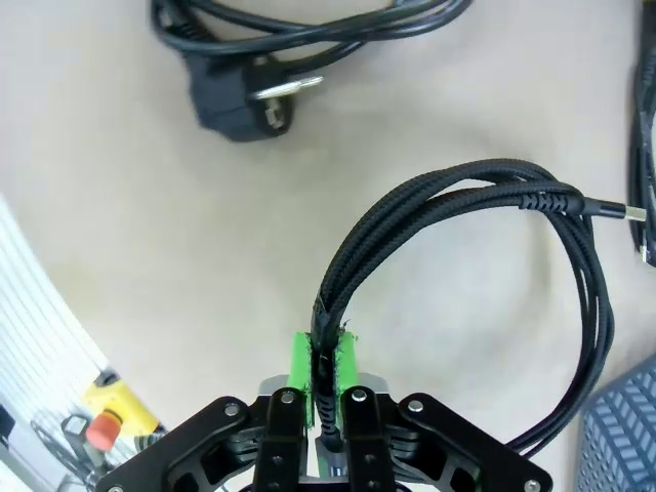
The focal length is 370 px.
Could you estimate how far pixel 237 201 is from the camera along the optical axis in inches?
7.09

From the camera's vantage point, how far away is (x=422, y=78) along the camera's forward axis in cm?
15.4

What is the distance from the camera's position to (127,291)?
0.203 m

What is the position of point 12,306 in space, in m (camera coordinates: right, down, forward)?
(-0.449, 0.076, 0.387)

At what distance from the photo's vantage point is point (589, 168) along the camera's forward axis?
0.165 m

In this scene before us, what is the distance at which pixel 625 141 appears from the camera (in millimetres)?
157

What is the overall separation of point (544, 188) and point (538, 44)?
0.086m

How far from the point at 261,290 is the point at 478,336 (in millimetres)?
130

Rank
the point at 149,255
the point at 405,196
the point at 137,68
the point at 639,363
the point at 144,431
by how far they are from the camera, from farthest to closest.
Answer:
1. the point at 144,431
2. the point at 639,363
3. the point at 149,255
4. the point at 137,68
5. the point at 405,196

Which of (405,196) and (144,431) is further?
(144,431)

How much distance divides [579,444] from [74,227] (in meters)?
0.432

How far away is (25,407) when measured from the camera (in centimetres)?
48.1

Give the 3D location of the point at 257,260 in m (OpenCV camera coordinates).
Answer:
(-0.037, 0.004, 0.192)

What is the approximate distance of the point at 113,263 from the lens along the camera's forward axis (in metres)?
0.196

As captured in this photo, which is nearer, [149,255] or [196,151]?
[196,151]

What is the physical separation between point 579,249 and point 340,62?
0.442 ft

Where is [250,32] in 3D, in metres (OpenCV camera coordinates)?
(-0.036, -0.102, 0.148)

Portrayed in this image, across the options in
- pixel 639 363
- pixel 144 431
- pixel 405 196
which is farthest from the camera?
pixel 144 431

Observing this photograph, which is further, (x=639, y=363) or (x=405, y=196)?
(x=639, y=363)

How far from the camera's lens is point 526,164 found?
0.126 m

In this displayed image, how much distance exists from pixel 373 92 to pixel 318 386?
130mm

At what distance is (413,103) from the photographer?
0.522 feet

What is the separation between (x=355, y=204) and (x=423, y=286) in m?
0.059
